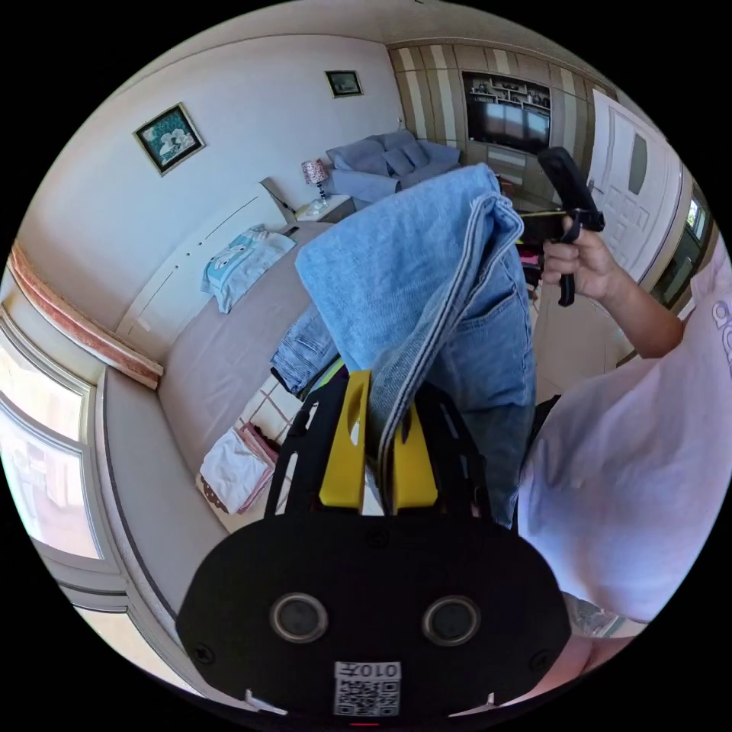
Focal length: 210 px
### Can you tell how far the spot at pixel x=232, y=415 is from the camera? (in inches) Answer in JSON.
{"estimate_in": 44.5}

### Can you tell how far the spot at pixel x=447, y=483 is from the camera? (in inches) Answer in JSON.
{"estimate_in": 2.5}

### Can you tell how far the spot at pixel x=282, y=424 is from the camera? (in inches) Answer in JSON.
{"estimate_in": 40.5}

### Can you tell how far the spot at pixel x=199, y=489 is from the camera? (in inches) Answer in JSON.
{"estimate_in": 37.7}

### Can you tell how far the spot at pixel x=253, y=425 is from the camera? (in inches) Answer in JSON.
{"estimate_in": 41.8}

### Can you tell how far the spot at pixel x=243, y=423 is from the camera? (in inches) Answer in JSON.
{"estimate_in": 42.6}

